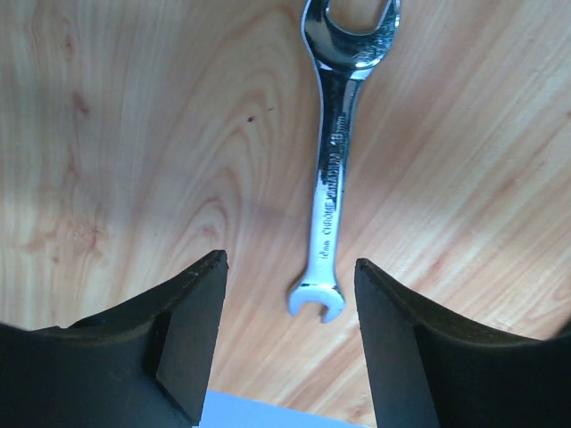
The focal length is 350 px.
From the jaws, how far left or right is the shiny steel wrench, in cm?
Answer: right by 2.0
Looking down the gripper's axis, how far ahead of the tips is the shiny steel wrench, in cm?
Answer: 4.8
